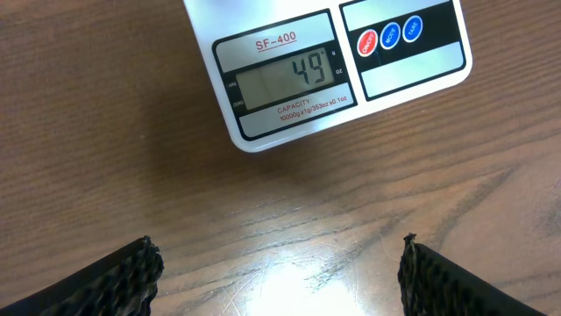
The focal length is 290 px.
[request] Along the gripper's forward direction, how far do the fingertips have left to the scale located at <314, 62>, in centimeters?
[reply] The scale located at <314, 62>: 9.1 cm.
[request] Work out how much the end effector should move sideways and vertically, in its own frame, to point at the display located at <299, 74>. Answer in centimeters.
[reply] It's 1.0 cm right and 4.5 cm up in the gripper's frame.
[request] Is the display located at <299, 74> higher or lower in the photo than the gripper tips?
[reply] In the photo, the display located at <299, 74> appears higher than the gripper tips.
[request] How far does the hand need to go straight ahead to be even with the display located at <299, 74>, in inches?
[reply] Roughly 3.4 in ahead of the tips.
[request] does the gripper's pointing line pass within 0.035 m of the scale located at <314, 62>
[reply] No.
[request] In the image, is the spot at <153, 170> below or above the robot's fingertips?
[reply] The spot at <153, 170> appears above the robot's fingertips in the image.
